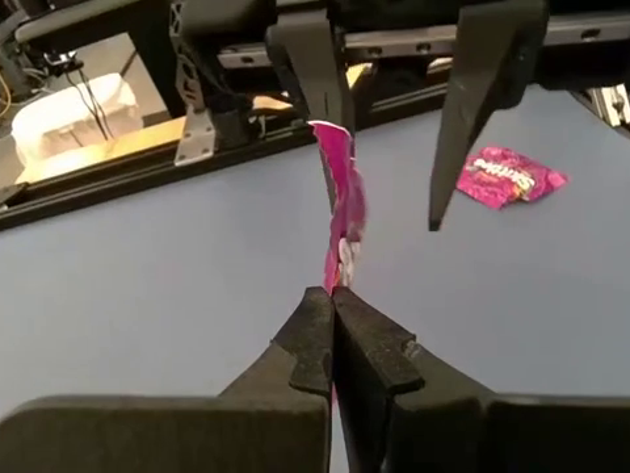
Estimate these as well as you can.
The distance between the camera and point (x=432, y=118) comes out to 486 millimeters.
In camera coordinates, point (x=24, y=229) has a depth of 532 millimeters.
The distance from the camera to point (x=390, y=134) is 485 millimeters.
Of point (x=545, y=313) and point (x=404, y=360), the one sitting further away is point (x=545, y=313).
In camera coordinates, point (x=570, y=37) has a depth of 164 millimeters.
